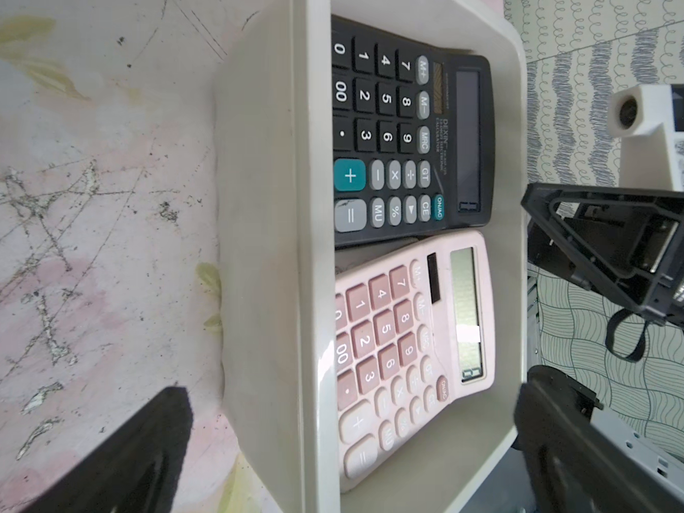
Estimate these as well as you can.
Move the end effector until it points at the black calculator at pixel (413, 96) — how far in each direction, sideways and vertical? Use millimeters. 39 millimeters right / 46 millimeters up.
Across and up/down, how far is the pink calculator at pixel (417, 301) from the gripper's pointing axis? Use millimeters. 47 millimeters right / 84 millimeters down.
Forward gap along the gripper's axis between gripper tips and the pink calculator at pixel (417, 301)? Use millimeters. 137 millimeters.
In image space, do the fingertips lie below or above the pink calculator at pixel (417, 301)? Below.
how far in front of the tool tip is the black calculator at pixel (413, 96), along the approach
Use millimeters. 172 millimeters.
